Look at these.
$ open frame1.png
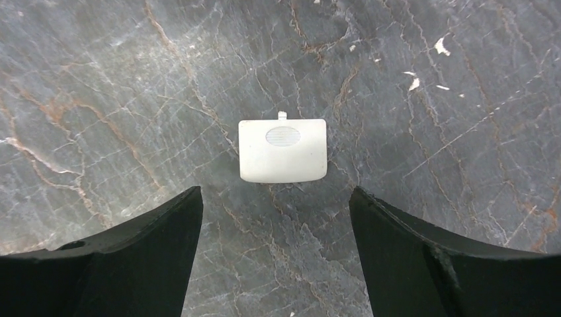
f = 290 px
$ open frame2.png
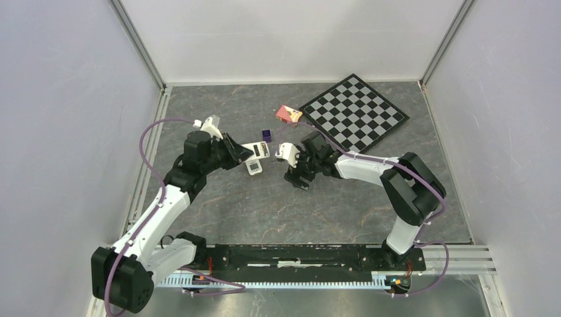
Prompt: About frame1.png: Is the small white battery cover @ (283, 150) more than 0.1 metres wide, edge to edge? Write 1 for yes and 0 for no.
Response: 0

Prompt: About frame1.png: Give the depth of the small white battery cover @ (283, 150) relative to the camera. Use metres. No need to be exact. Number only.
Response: 0.16

